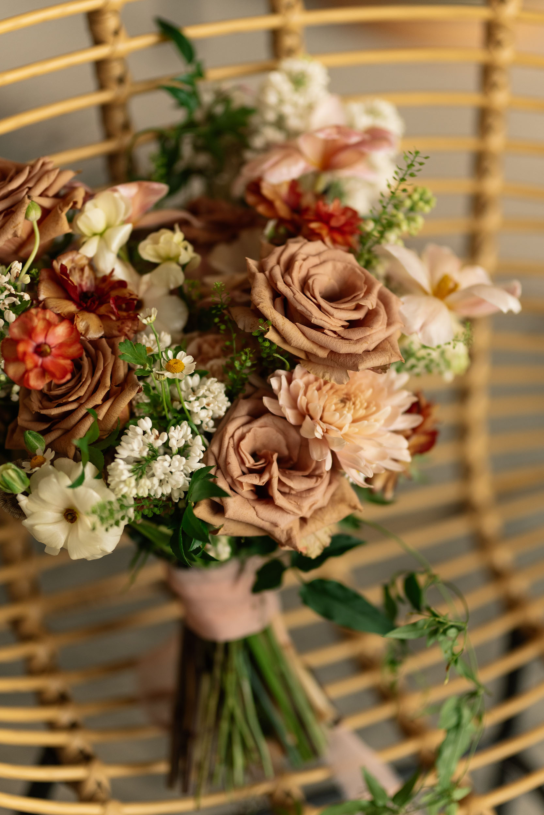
The true length of the pink cosmos flower at pixel 318,155, not its pixel size, is 82 mm.
The pink fabric wrap at pixel 224,600 has a width of 63 mm.
Along its longest axis, the brown toffee rose at pixel 322,310 measures 79 mm.
The brown toffee rose at pixel 322,310 and the pink fabric wrap at pixel 224,600 differ in depth, and the closer of them is the brown toffee rose.
